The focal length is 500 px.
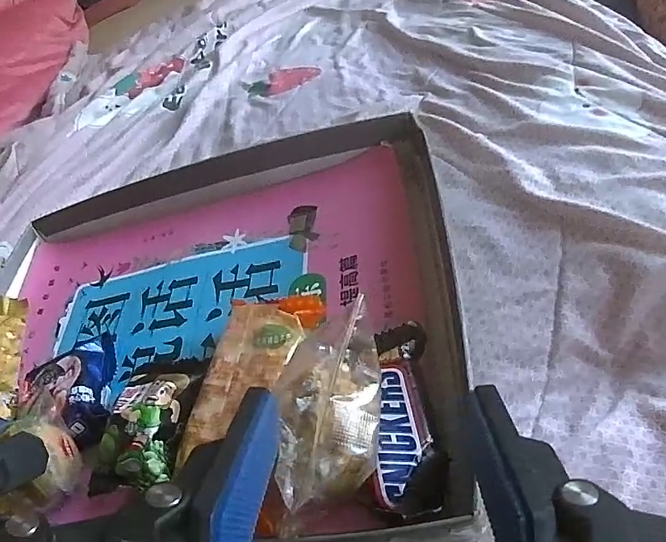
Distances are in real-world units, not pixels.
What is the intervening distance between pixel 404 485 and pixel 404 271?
0.359 ft

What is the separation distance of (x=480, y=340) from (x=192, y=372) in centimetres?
12.3

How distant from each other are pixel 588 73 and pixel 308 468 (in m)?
0.321

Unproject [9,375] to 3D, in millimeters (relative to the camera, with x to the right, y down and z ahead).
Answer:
(-169, 53, 214)

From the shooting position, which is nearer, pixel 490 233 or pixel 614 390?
pixel 614 390

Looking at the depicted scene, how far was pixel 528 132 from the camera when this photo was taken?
27.7 centimetres

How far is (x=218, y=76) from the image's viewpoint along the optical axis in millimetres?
476

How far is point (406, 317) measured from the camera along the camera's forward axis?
21.5 centimetres

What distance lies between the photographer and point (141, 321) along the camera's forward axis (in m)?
0.266

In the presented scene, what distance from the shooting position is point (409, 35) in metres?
0.447

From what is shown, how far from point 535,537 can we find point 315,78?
0.438 meters

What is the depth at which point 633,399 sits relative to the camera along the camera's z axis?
16.6 cm

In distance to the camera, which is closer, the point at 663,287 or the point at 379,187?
the point at 663,287

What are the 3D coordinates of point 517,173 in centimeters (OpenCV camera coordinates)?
(9.9, -5.3, 25.1)

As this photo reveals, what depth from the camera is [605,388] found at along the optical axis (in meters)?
0.174

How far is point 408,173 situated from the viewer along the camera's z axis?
26.9cm

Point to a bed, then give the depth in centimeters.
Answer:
[664, 272], 17.9 centimeters
